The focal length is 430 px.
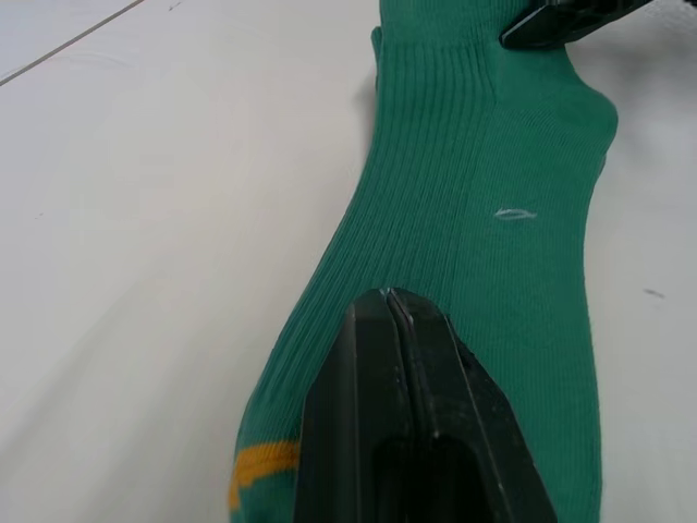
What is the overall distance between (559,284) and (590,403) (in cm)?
3.0

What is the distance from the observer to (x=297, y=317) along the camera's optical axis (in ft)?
0.32

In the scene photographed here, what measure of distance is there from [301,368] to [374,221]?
0.154 feet

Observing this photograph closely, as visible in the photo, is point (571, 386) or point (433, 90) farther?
point (433, 90)

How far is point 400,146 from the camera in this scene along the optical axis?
0.13 meters

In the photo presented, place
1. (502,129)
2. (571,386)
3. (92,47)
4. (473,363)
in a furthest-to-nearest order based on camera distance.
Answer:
(92,47) > (502,129) > (571,386) > (473,363)

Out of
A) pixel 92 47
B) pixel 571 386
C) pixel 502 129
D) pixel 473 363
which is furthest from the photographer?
pixel 92 47

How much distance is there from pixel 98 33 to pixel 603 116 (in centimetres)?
26.3

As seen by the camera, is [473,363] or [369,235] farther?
[369,235]

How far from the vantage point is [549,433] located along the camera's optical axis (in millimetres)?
89

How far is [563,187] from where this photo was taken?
0.13 m

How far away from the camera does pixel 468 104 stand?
0.453 ft

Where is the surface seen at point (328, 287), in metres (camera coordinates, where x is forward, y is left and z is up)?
(0.102, 0.005, -0.006)

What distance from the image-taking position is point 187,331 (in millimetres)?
129

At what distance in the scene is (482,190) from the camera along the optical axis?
0.12 metres

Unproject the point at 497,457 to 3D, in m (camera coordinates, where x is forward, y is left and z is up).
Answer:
(0.055, -0.019, -0.026)

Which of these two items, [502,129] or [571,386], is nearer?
[571,386]

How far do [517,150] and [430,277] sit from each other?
2.22 inches

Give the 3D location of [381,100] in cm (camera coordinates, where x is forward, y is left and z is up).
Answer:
(13.9, -1.1, 5.2)

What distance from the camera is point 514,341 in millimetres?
100

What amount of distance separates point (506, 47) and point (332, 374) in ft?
0.45

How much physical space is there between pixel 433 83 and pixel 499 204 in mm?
47

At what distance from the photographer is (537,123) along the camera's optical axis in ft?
0.46
